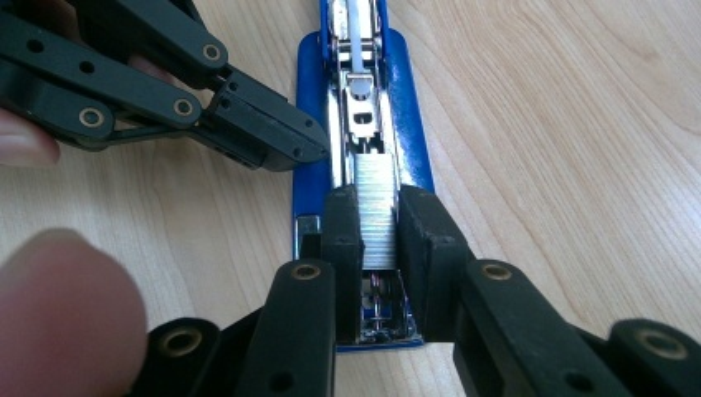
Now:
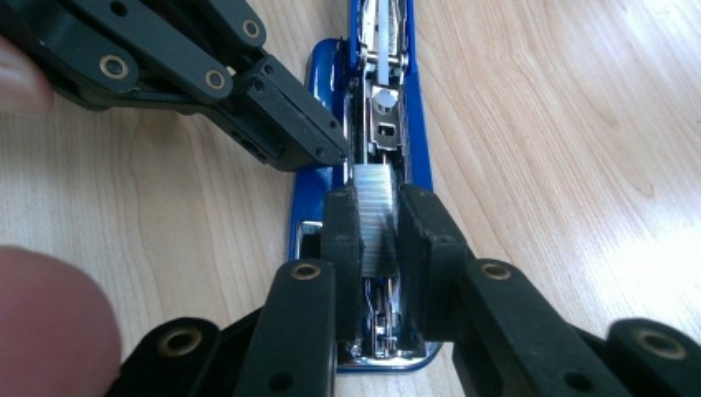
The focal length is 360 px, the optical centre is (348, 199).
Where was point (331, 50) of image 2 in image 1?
[314, 44]
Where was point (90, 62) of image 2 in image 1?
[71, 118]
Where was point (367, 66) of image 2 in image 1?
[341, 56]
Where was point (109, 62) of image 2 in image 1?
[87, 114]
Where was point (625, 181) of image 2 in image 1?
[667, 121]
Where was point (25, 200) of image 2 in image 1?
[79, 226]
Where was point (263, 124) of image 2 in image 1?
[239, 136]
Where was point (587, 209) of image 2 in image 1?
[617, 160]
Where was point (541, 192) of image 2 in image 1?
[559, 150]
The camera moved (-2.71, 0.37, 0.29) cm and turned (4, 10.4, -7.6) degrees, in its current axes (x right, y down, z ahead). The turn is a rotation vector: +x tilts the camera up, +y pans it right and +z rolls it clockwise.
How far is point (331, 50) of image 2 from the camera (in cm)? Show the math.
Match in image 1: (314, 44)
Lens distortion: small
Corrected for the turn = (314, 44) rotated by (-4, -10.4, 7.6) degrees = (268, 62)
Shift in x = 268 − 331 = -63 px
Pixels from centre = 268 − 348 = -80 px
Depth = (focal length × move right − pixels from centre × move ahead) ÷ shift = (360 × (-2.71) − (-80) × 0.29) ÷ (-63) = (-975.6 − (-23.2)) ÷ (-63) = -952.4 ÷ (-63) = 15.1 cm
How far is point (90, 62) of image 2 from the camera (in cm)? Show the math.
Match in image 1: (71, 118)
Lens distortion: small
Corrected for the turn = (71, 118) rotated by (-4, -10.4, 7.6) degrees = (-29, 86)
Shift in x = -29 − 90 = -119 px
Pixels from centre = -29 − 348 = -377 px
Depth = (focal length × move right − pixels from centre × move ahead) ÷ shift = (360 × (-2.71) − (-377) × 0.29) ÷ (-119) = (-975.6 − (-109.33)) ÷ (-119) = -866.27 ÷ (-119) = 7.3 cm
